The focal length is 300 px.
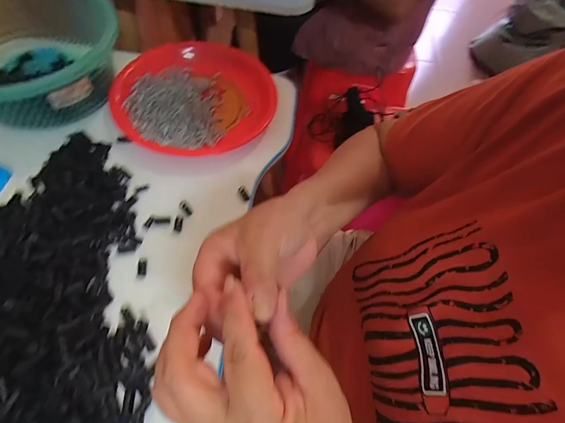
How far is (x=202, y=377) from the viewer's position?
0.155 meters

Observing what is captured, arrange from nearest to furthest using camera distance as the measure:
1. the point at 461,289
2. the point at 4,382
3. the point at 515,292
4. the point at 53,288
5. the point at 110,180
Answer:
the point at 515,292
the point at 461,289
the point at 4,382
the point at 53,288
the point at 110,180

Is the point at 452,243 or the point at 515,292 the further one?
the point at 452,243

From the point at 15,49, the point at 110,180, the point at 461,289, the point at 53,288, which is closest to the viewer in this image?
the point at 461,289

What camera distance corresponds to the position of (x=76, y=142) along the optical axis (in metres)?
0.398

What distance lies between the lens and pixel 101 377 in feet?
0.872

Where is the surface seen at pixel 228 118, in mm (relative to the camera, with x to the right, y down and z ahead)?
(-81, -139, 444)

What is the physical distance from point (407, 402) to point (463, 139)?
216 mm

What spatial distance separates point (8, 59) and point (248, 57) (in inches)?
14.42

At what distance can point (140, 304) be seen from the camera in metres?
0.305

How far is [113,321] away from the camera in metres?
0.294

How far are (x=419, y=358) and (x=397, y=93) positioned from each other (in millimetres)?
1087

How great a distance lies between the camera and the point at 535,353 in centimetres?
17.2

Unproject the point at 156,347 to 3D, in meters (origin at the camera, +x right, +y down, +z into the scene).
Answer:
(-0.122, 0.132, 0.289)

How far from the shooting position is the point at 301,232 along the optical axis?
23.0 cm

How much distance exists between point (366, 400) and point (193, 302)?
0.204 m

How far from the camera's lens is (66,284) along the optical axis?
29.7cm

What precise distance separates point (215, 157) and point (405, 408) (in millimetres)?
329

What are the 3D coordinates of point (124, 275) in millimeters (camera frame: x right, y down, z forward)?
(-169, 68, 317)

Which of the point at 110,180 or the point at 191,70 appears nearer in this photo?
the point at 110,180

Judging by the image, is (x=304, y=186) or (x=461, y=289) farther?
(x=304, y=186)

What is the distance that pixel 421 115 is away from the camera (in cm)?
30.9

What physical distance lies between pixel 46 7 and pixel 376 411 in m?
0.703
